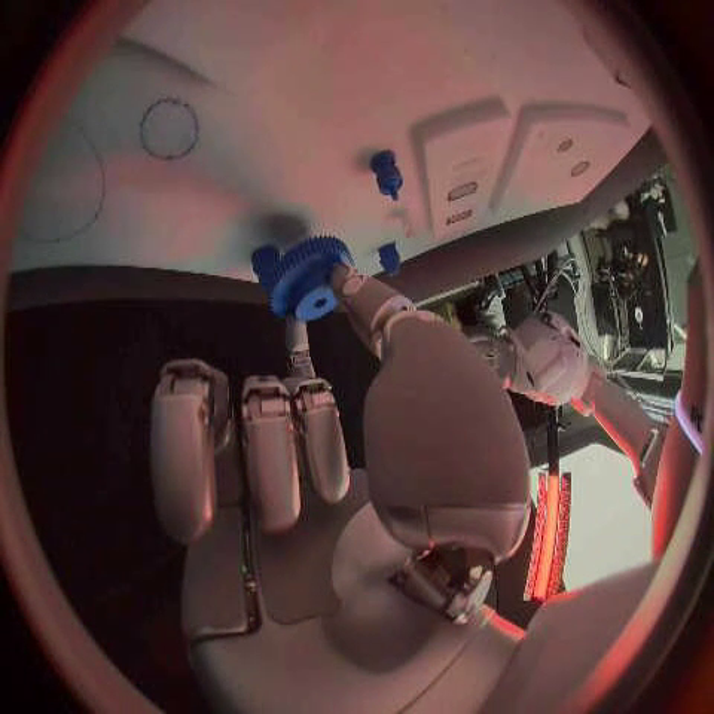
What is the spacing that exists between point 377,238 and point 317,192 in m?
0.087

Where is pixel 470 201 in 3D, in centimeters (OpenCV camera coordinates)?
(9.8, -10.2, 12.8)

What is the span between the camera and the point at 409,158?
9.0cm

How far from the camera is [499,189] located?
115 millimetres

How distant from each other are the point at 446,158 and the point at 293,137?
0.269 feet

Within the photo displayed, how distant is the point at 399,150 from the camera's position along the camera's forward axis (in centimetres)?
8.5

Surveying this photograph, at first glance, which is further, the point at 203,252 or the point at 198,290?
the point at 198,290

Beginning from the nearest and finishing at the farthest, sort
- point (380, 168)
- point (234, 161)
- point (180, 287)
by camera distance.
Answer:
point (234, 161), point (380, 168), point (180, 287)

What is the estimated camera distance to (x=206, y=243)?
0.329 feet

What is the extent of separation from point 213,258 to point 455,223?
21.0 cm

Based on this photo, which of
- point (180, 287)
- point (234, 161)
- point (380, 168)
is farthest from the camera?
point (180, 287)

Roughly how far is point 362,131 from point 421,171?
49mm

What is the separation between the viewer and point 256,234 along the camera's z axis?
0.116 meters

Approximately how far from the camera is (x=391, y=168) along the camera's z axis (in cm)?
8.7

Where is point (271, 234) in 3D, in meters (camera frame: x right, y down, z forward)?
(-0.055, -0.068, 0.122)

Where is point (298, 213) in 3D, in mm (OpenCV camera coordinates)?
(-34, -74, 114)

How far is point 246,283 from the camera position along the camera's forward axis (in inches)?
6.81

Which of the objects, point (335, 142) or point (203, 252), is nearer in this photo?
point (335, 142)

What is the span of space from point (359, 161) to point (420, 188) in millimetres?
53

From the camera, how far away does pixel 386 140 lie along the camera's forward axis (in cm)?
7.7

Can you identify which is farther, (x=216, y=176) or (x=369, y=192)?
(x=369, y=192)

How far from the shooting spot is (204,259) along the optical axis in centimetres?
11.4

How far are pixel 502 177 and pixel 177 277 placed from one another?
10.05 inches
